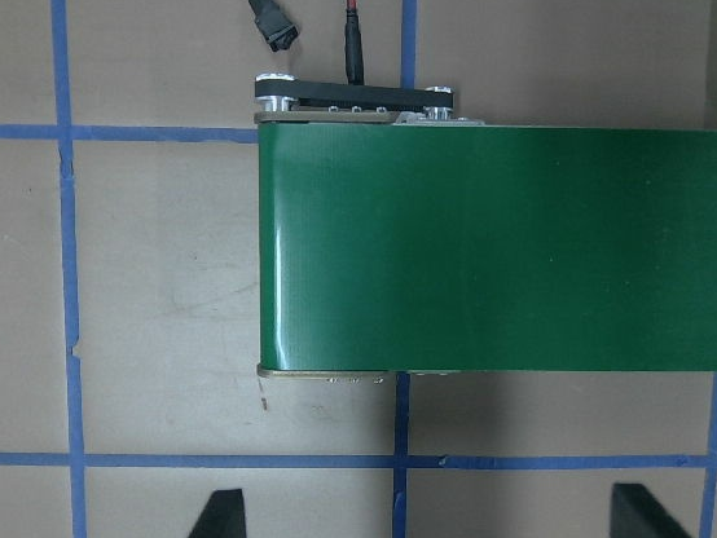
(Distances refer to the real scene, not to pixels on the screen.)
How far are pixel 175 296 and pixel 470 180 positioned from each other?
0.745ft

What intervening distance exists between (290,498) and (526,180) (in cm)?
29.0

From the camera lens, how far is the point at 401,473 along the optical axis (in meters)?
0.452

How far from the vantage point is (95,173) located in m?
0.430

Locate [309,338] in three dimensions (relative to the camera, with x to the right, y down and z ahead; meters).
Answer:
(-0.030, 0.042, 0.367)

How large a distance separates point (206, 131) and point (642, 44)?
0.314m

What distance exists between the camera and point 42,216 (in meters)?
0.433

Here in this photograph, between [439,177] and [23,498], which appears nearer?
[439,177]

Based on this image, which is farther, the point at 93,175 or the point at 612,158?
the point at 93,175

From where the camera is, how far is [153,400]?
0.447 meters

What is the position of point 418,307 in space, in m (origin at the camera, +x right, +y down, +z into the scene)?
(0.037, 0.023, 0.366)

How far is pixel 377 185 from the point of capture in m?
0.360

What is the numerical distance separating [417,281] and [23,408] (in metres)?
0.310

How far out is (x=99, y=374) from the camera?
0.445 metres

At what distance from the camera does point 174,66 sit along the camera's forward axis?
1.387ft

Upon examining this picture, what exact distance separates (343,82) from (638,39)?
0.211m

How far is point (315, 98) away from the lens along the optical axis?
35.9cm

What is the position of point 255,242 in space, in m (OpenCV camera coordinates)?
(-0.074, -0.019, 0.435)

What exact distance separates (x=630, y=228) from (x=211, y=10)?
0.313 metres

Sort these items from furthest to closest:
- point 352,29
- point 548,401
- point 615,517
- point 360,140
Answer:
point 548,401, point 352,29, point 360,140, point 615,517

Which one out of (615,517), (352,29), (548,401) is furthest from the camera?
(548,401)

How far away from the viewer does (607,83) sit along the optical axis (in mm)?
424

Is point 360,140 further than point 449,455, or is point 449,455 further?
point 449,455
